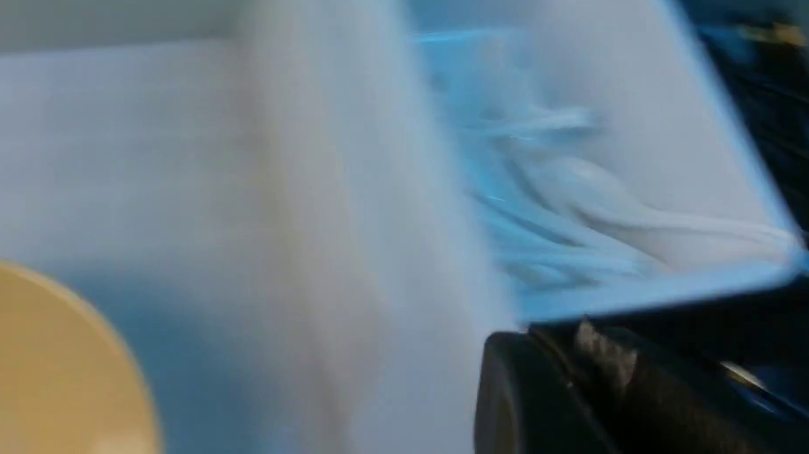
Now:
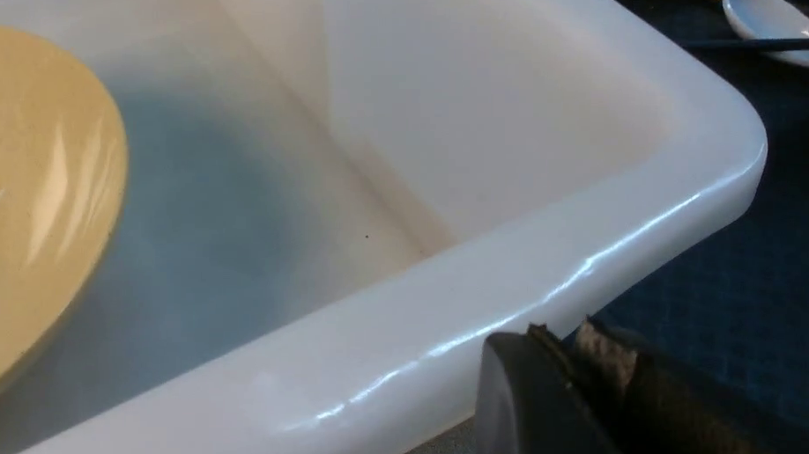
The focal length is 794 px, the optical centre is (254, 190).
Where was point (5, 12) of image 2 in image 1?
[82, 152]
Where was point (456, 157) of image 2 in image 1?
out of view
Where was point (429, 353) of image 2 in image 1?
out of view
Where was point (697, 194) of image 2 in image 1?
out of view
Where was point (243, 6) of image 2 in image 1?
[320, 257]
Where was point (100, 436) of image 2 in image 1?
out of view
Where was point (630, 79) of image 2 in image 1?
out of view
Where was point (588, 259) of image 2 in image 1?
out of view
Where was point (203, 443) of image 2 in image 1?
out of view
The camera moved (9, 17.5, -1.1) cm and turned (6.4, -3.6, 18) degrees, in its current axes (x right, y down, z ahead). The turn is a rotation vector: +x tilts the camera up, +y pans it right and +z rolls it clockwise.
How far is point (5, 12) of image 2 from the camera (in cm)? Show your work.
In image 1: (82, 152)
Lens distortion: small
Without the rotation = (82, 152) rotated by (-6.4, 3.6, -18) degrees = (143, 286)
Disparity in y = 286 − 12 = 274 px
Pixels from centre = 286 − 190 = 96 px
Depth = (focal length × move down − pixels from centre × move ahead) / disparity = (794 × 17.5 − 96 × (-1.1)) / 274 = (13895 − (-105.6)) / 274 = 14000.6 / 274 = 51.1 cm
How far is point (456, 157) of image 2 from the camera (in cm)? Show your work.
In image 1: out of view, so can't triangulate
Depth by eye ≈ 30.5 cm
